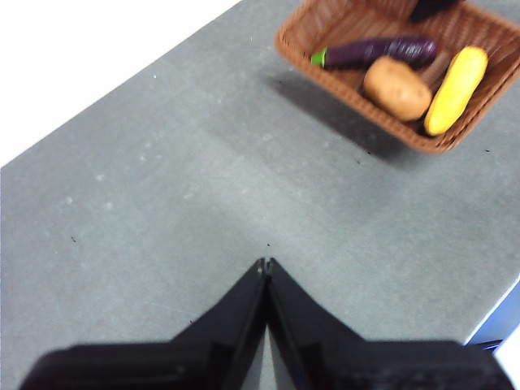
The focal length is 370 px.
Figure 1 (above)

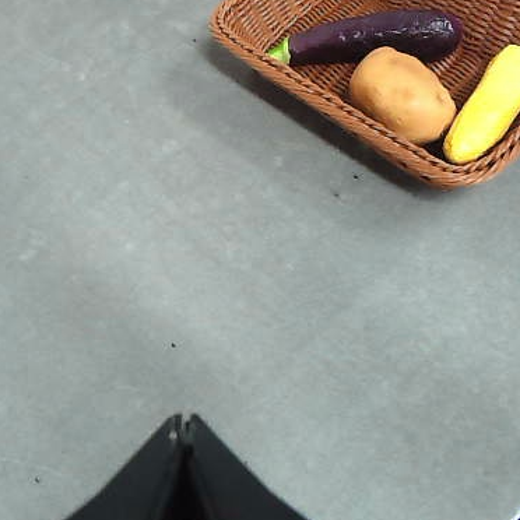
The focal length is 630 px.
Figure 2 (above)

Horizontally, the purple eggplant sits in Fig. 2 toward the right.
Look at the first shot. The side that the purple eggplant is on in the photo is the right.
